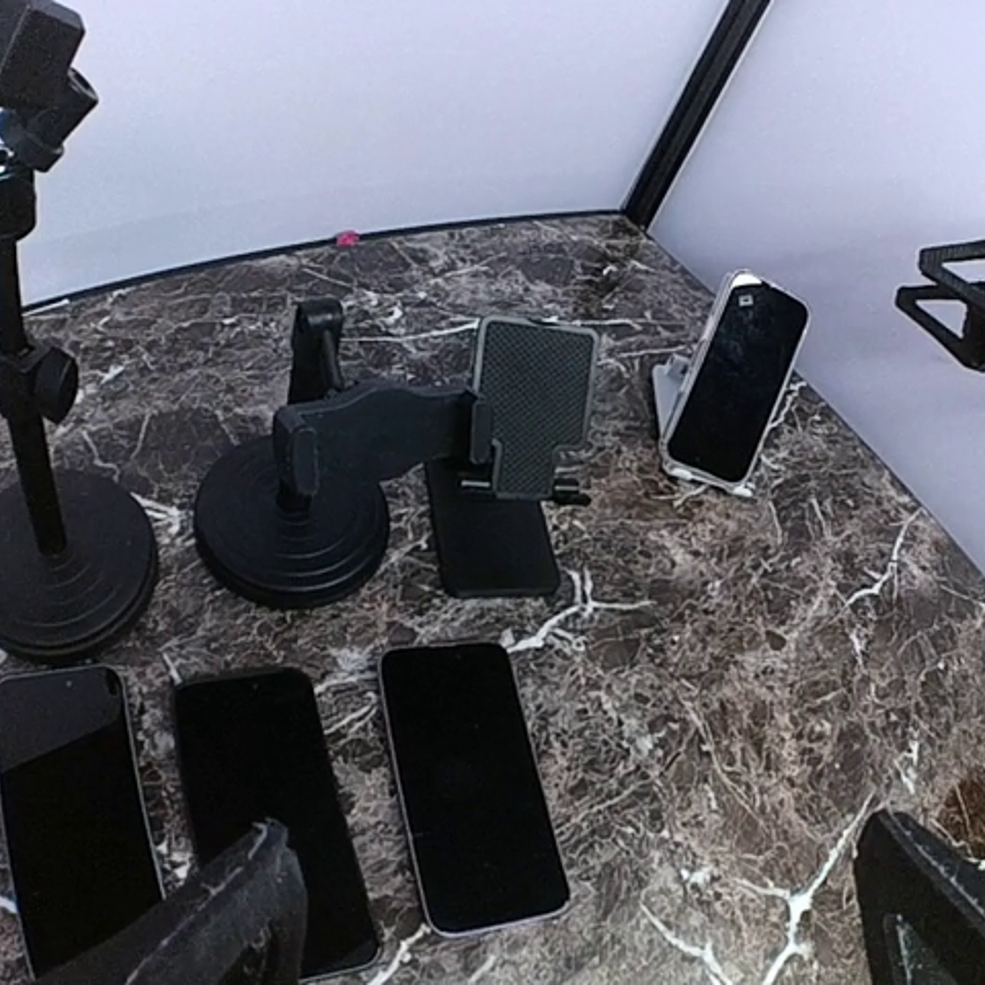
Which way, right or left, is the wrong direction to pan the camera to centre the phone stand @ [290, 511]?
right
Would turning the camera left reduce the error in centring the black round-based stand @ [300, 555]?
yes
